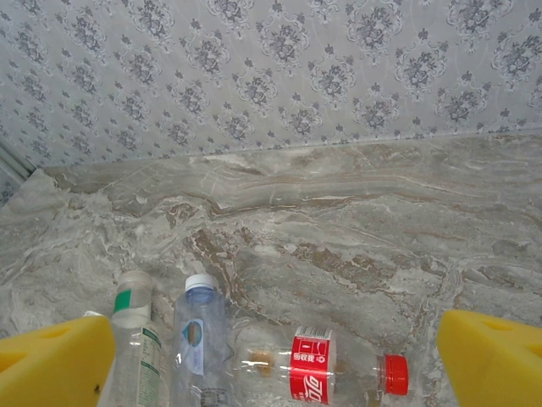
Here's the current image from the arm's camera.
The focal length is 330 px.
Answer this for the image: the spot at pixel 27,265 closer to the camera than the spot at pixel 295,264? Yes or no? no
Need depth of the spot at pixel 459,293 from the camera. Roughly 13.1 inches.
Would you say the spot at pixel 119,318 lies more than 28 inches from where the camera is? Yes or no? no
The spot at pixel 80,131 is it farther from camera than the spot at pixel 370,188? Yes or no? yes
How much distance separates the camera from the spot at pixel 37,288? About 19.1 inches.
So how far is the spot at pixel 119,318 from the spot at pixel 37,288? About 8.6 inches apart.
